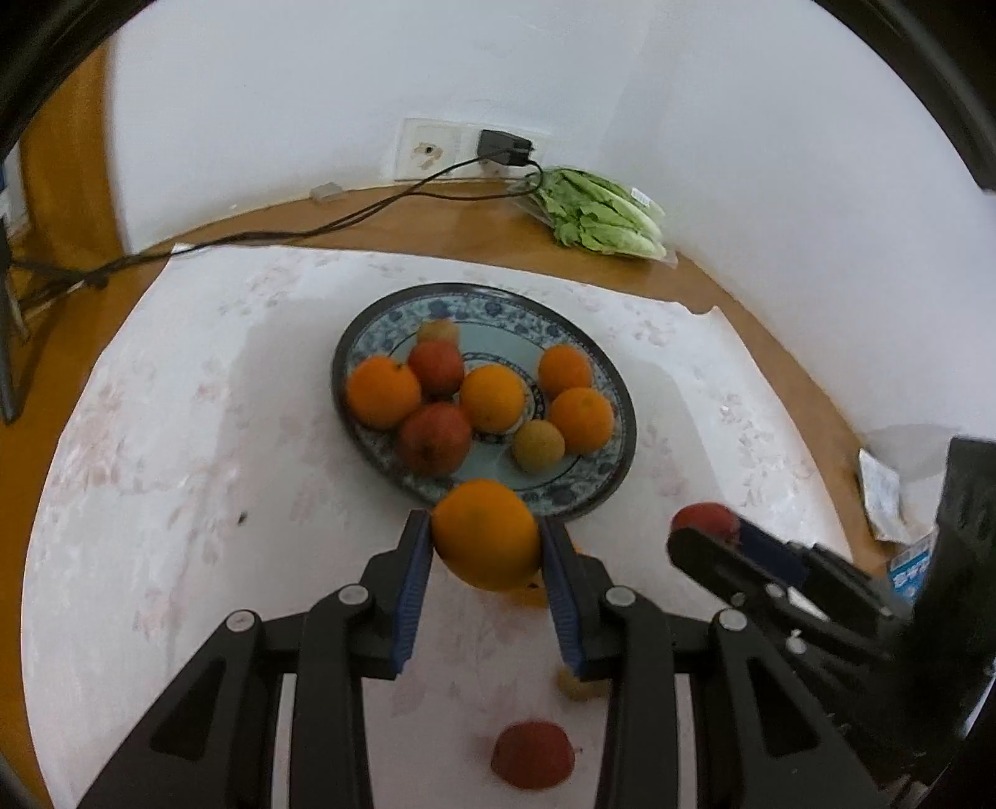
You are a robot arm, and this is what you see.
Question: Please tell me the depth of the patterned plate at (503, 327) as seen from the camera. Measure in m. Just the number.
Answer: 0.258

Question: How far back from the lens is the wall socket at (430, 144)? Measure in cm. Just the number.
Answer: 38.7

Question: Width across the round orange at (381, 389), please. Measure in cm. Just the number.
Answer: 3.3

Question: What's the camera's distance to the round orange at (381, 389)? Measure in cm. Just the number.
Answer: 16.5

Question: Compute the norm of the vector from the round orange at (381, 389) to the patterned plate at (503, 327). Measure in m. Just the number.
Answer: 0.122

